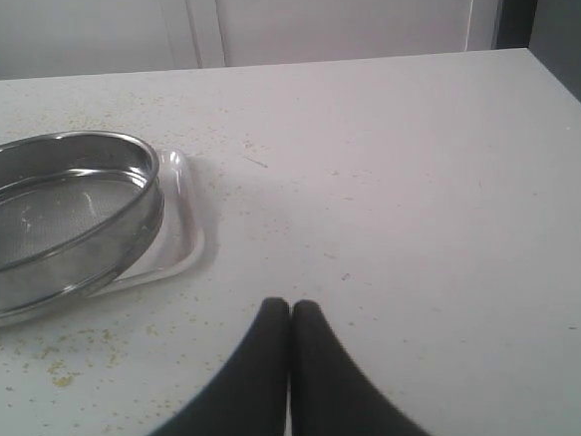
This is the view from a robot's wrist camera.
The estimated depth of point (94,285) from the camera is 34.1 cm.
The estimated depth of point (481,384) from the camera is 28.3 cm.
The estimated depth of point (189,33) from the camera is 99.7 cm.
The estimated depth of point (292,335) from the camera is 9.7 cm.
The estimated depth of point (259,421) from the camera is 6.9 cm.
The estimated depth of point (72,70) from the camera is 104.4 cm.
